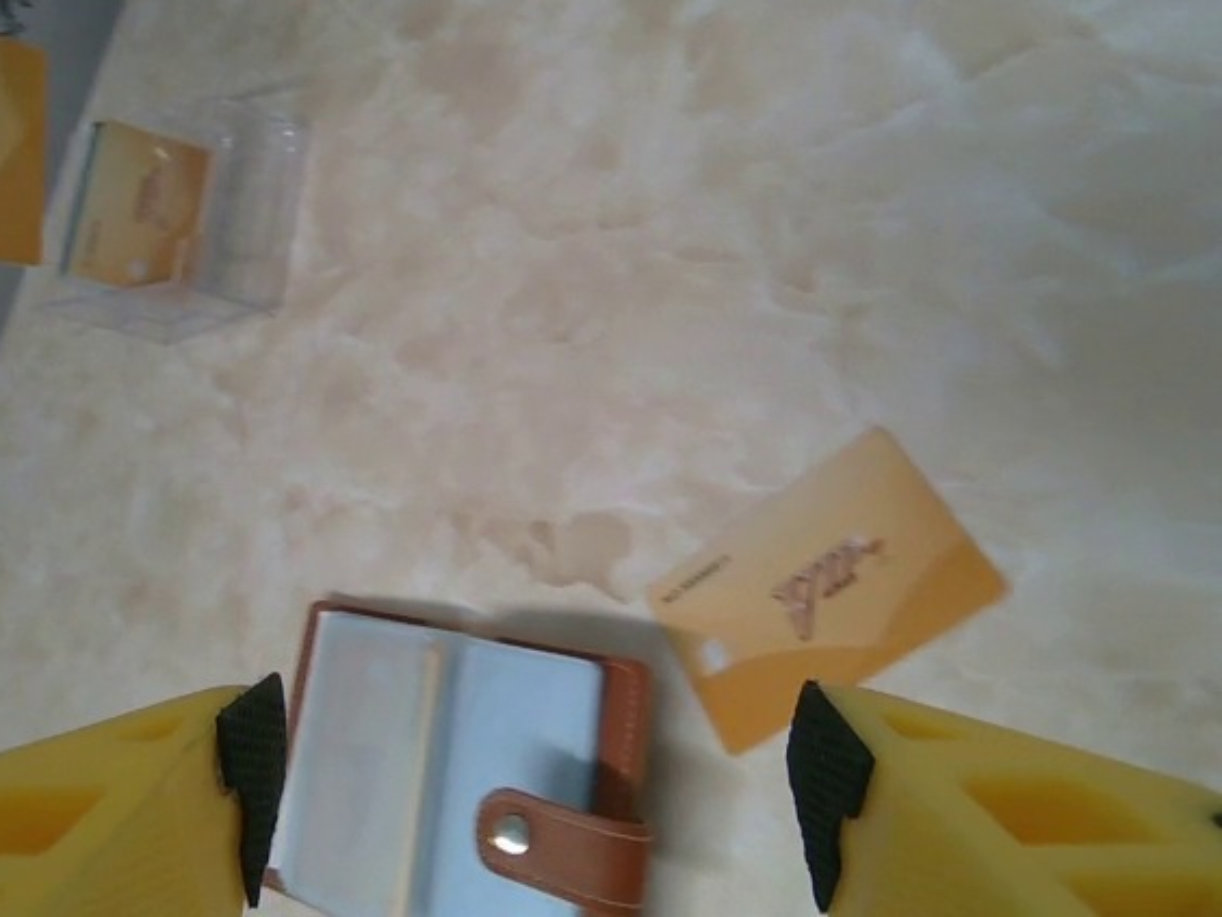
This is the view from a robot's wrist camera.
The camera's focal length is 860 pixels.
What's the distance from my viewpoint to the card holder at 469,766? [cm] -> Approximately 26.2 cm.
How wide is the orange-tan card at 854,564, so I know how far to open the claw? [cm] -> Roughly 5.4 cm.
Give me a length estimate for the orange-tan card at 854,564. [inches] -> 3.3 in, roughly.
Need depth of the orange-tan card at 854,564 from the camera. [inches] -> About 9.0 in from the camera.
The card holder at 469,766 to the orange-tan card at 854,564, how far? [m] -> That's roughly 0.130 m.
